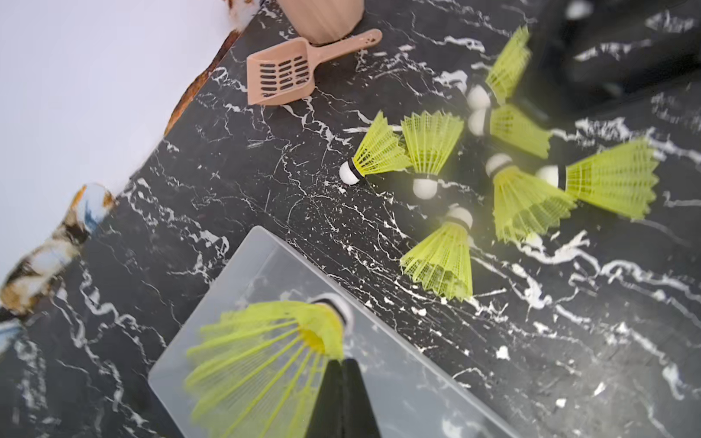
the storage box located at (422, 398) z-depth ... 26.6 centimetres
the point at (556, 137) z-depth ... 31.0 centimetres
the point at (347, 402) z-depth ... 7.5 centimetres
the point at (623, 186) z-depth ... 24.8 centimetres
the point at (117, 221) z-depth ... 41.2 centimetres
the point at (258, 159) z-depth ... 38.9 centimetres
